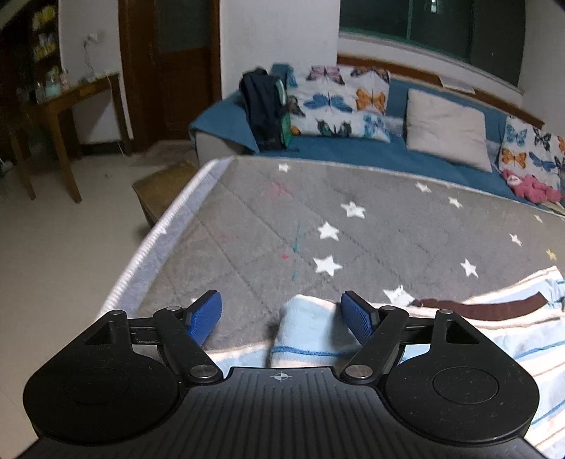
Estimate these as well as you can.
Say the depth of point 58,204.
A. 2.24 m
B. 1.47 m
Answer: B
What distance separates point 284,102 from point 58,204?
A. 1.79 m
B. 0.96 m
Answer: A
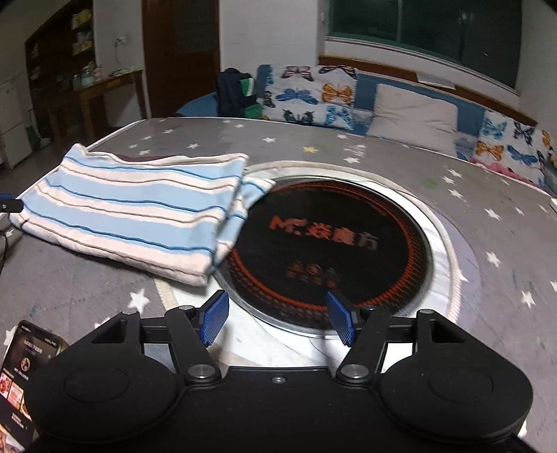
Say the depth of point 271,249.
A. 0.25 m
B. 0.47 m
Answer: A
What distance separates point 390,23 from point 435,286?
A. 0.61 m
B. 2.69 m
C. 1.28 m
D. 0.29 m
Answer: B
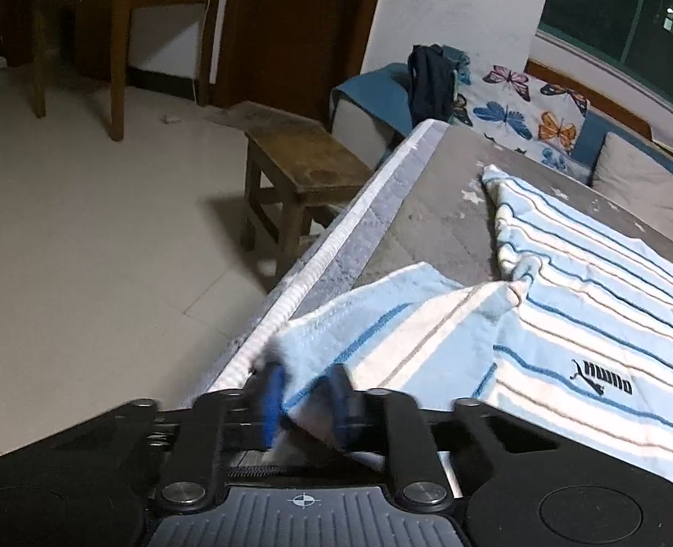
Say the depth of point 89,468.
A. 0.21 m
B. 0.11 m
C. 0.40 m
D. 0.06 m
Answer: D
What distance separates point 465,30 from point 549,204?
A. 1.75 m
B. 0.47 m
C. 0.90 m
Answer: A
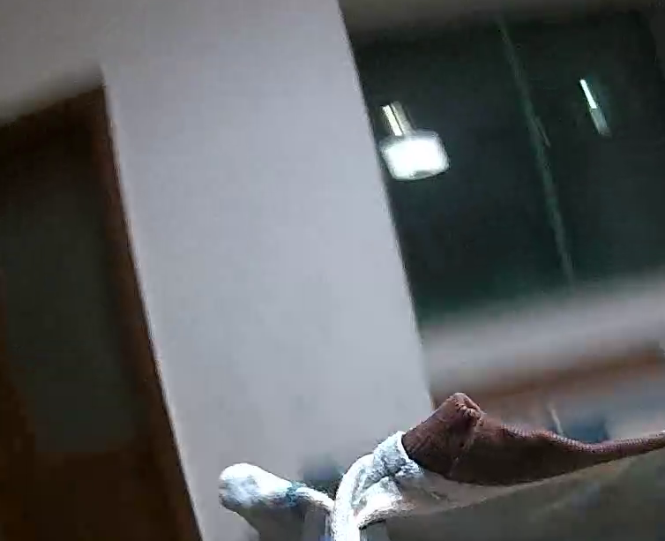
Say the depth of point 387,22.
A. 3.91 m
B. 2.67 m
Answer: B
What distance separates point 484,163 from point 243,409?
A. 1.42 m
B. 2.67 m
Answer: A
